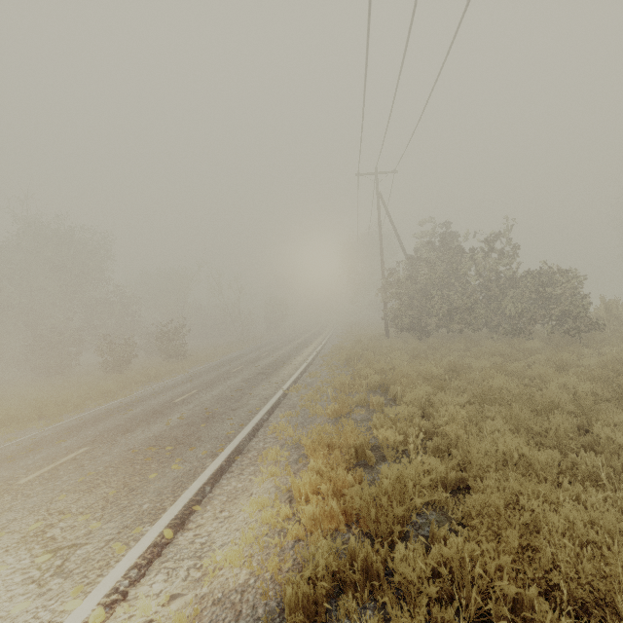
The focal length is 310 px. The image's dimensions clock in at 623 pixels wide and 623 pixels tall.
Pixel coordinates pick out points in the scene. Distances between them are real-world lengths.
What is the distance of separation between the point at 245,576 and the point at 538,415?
6029 millimetres

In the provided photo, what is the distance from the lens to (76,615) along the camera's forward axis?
2.98 metres

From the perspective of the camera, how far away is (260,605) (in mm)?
3008

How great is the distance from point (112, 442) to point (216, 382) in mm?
6006

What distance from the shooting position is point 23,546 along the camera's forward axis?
4.00 metres

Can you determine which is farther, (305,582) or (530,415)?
(530,415)

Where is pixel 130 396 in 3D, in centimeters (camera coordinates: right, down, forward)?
(-769, 363, 1327)

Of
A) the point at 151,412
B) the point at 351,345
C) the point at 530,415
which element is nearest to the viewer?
the point at 530,415

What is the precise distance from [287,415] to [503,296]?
493 inches

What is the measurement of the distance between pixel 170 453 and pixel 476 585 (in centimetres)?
573

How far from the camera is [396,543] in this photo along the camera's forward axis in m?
3.39

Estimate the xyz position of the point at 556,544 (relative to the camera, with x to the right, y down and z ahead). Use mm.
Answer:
(2441, 2324, 3105)

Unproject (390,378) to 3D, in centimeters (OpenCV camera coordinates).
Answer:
(258, 217, 1012)

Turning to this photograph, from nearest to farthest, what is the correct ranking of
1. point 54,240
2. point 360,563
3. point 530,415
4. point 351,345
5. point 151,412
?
1. point 360,563
2. point 530,415
3. point 151,412
4. point 351,345
5. point 54,240

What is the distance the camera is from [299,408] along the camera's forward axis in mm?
9094

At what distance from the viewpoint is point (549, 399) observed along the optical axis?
6086mm

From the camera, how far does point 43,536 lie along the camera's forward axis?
4156mm

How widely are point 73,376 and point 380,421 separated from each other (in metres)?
26.3

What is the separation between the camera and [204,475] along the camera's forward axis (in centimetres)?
544

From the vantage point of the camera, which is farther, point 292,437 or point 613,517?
point 292,437

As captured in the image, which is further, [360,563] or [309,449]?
[309,449]
